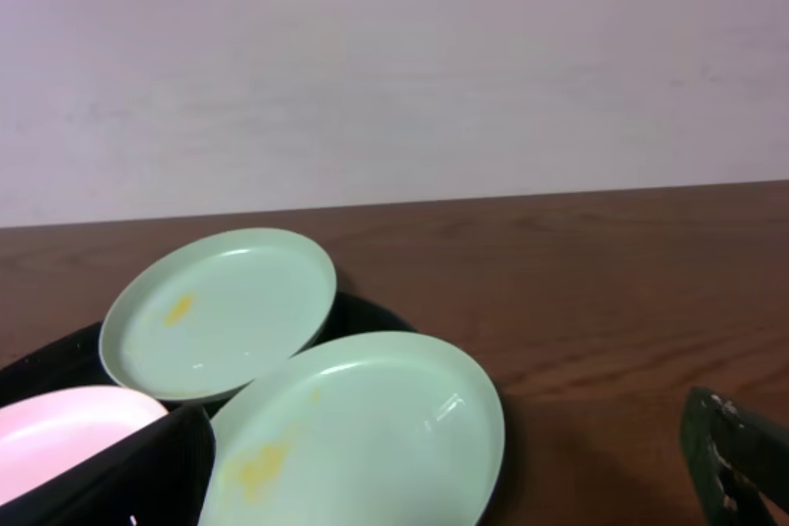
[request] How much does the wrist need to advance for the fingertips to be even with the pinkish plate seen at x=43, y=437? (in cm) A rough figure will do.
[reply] 16
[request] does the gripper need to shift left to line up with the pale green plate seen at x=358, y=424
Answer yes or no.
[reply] yes
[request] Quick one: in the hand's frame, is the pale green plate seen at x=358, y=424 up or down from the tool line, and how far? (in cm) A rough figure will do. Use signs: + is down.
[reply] 14
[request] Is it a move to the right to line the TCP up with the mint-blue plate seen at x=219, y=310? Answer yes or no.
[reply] no
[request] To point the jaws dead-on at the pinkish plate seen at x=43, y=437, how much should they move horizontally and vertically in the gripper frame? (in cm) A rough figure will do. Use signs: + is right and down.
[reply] -25, 16
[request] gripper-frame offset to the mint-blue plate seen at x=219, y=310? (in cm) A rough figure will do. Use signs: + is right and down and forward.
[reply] -18, 13, 27
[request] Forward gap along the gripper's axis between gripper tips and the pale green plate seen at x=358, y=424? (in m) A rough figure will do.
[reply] 0.16
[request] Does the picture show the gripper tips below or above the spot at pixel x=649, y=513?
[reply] above
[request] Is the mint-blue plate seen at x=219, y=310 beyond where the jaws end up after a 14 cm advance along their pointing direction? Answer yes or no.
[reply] yes
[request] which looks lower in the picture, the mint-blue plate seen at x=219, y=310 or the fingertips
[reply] the fingertips
